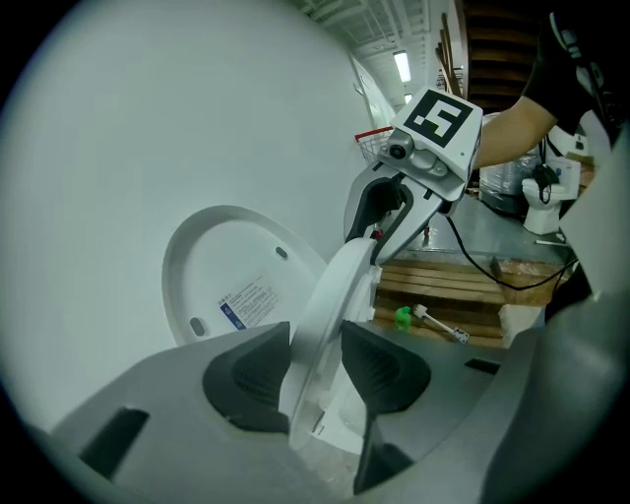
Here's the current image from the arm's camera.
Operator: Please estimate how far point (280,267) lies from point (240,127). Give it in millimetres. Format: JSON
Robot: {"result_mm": 431}
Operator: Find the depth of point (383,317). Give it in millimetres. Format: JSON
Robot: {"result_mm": 909}
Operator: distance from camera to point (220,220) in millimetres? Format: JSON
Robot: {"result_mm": 304}
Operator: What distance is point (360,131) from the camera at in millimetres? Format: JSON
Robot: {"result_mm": 1066}
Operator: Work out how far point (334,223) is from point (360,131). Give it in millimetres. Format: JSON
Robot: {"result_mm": 1007}
